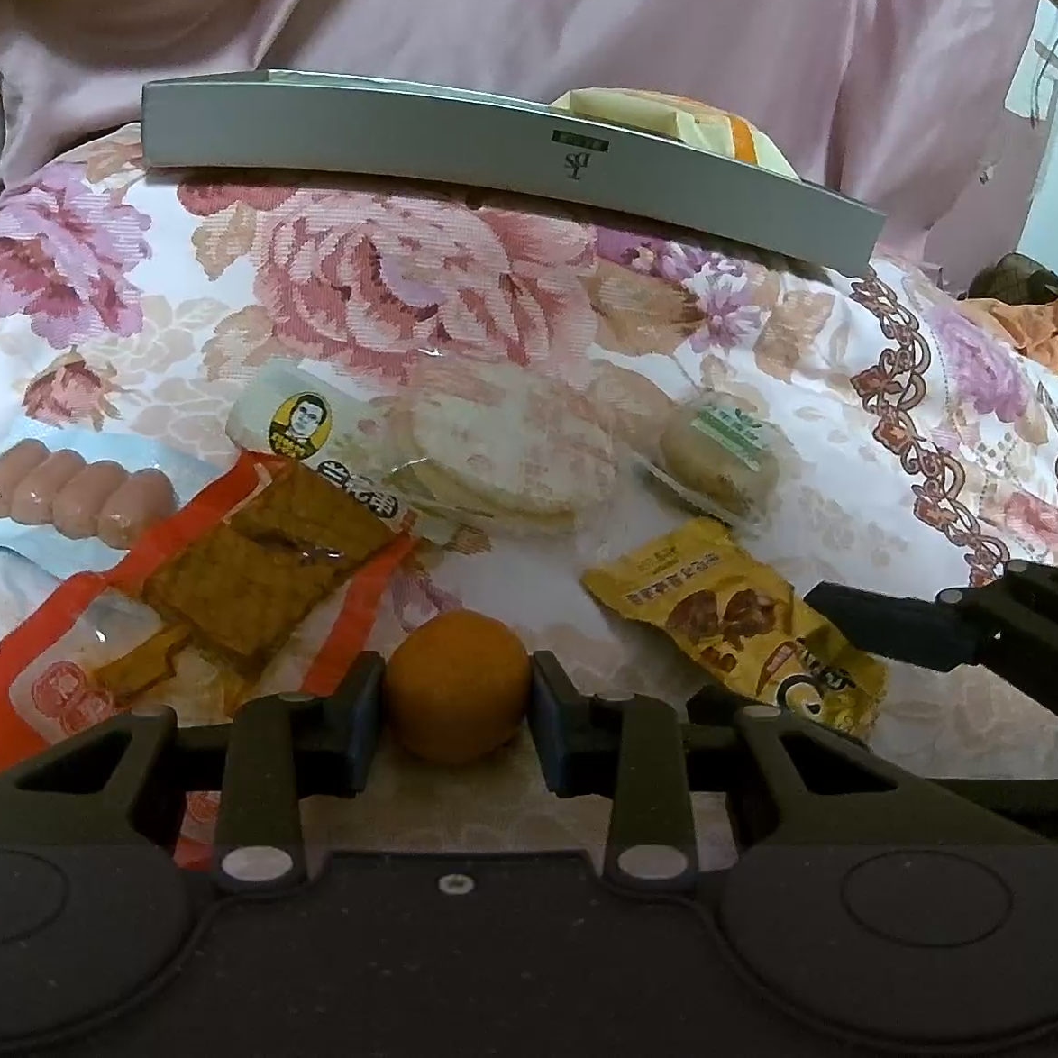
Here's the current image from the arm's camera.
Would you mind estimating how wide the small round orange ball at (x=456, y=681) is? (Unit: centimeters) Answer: 3.2 cm
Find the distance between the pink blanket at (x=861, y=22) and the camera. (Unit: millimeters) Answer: 489 mm
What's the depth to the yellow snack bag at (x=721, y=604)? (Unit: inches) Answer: 7.4 in
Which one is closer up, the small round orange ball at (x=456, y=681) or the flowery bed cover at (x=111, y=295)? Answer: The small round orange ball
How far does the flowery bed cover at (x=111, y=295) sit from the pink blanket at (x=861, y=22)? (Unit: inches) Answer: 30.5 in
